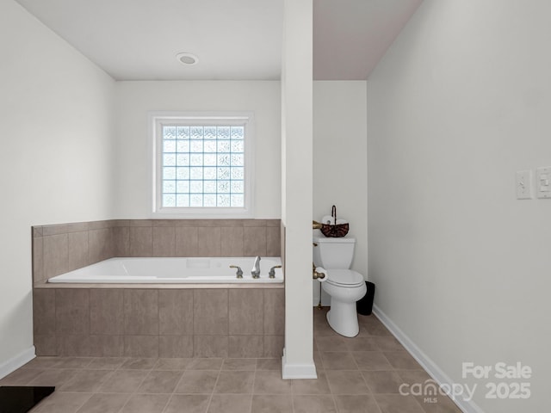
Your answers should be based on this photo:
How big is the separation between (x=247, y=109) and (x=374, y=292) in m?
2.28

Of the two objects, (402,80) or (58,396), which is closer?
(58,396)

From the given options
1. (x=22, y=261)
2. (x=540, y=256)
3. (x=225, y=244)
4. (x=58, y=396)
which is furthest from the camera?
(x=225, y=244)

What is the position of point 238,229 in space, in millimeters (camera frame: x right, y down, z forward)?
(-398, 243, 3152)

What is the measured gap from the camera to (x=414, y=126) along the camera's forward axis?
2123 millimetres

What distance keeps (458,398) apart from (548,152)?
133 centimetres

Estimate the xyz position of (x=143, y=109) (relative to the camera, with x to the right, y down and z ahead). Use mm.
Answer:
(-1417, -1038, 3178)

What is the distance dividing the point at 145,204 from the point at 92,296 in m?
1.26

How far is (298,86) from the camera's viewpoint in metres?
1.84

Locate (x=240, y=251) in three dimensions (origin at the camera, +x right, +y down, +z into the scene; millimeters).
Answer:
(-370, 480, 3148)

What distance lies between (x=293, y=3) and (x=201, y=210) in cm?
212

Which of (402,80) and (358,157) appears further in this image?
(358,157)

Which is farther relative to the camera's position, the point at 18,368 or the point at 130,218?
the point at 130,218

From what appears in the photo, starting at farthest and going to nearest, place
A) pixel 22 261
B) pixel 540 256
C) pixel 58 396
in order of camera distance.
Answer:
pixel 22 261 > pixel 58 396 > pixel 540 256

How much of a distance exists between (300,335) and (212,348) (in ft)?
2.22

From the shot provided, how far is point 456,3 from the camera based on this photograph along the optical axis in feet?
5.32

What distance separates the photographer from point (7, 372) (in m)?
1.91

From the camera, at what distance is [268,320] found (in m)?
2.10

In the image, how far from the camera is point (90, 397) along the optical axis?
1.68m

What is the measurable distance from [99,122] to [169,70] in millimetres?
853

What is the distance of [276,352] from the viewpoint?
82.8 inches

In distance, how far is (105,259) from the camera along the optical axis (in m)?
3.01

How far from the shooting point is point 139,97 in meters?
3.18
